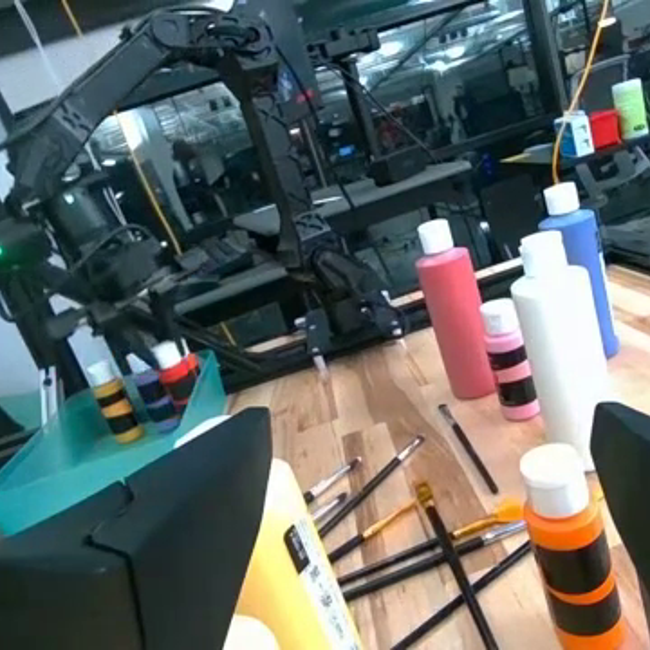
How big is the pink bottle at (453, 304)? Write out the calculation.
Physical size ≈ 16.9 cm
Endpoints: (431, 220), (478, 396)
Size in the image = √((478 − 431)² + (396 − 220)²) = 182 px
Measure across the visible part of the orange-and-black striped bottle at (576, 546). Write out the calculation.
Physical size ≈ 3.2 cm
Endpoints: (535, 557), (605, 540)
Size in the image = √((605 − 535)² + (557 − 540)²) = 72 px
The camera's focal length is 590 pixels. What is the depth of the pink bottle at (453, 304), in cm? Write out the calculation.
Depth = focal length × physical size / size in the image = 590 × 16.9 / 182 = 54.8 cm
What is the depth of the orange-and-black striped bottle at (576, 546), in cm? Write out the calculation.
Depth = focal length × physical size / size in the image = 590 × 3.2 / 72 = 26.2 cm
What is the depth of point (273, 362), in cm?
78.1
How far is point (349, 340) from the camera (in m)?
0.760
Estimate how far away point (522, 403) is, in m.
0.484
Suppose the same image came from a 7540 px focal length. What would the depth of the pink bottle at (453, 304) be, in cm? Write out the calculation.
Depth = focal length × physical size / size in the image = 7540 × 16.9 / 182 = 700.1 cm
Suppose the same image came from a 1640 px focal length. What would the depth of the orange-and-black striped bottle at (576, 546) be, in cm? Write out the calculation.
Depth = focal length × physical size / size in the image = 1640 × 3.2 / 72 = 72.9 cm
